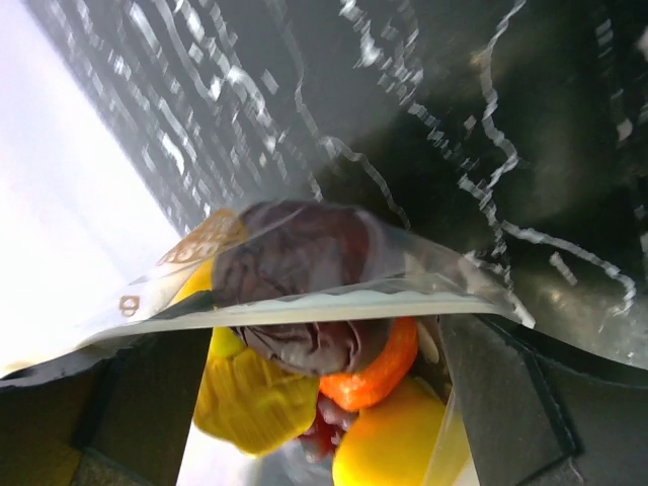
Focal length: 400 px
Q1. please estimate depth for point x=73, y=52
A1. About 45.5 cm from the camera.

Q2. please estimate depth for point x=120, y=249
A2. About 61.1 cm from the camera.

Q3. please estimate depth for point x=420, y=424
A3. About 18.8 cm from the camera.

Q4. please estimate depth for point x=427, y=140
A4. About 13.0 cm from the camera.

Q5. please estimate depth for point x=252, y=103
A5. About 20.3 cm from the camera.

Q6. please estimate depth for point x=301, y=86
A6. About 16.4 cm from the camera.

